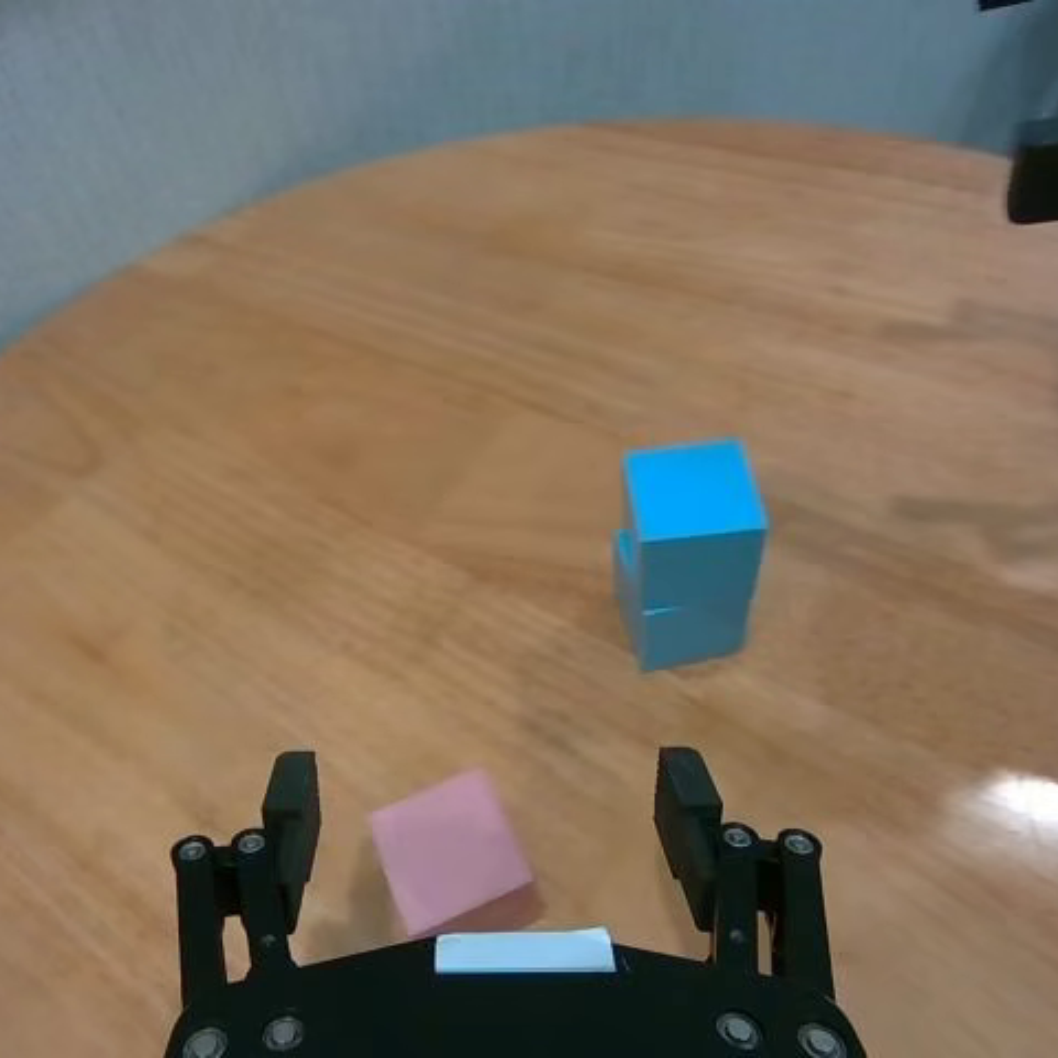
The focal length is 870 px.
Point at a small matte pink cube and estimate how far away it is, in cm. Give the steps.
Pixel: (455, 865)
Endpoints: (390, 892), (514, 840)
Size in the image = √((514 - 390)² + (892 - 840)²) = 134 px
True size ≈ 3.0 cm
Distance = focal length · true size / size in the image = 870 · 3.0 / 134 = 19.5 cm
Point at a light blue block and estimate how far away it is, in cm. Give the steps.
Pixel: (695, 516)
Endpoints: (687, 447), (707, 606)
Size in the image = √((707 - 687)² + (606 - 447)²) = 160 px
True size ≈ 4.2 cm
Distance = focal length · true size / size in the image = 870 · 4.2 / 160 = 22.8 cm
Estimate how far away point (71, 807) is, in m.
0.254
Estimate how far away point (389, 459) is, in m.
0.324
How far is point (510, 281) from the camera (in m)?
0.380
